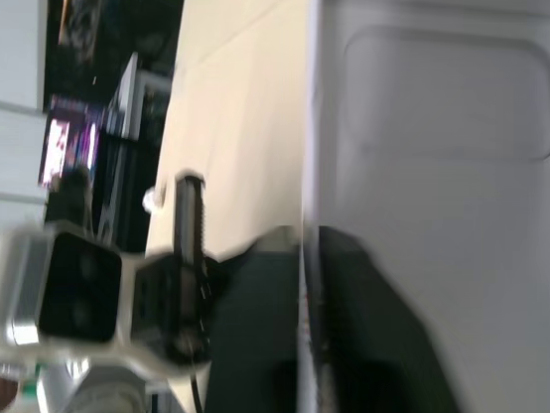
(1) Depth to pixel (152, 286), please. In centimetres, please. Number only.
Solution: 17.0
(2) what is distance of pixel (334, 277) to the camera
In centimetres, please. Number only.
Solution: 7.2
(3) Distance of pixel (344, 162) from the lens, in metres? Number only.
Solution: 0.120
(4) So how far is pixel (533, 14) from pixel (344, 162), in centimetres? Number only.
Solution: 9.2
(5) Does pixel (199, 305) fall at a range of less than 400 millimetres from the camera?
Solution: Yes
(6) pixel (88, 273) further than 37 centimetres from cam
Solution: No
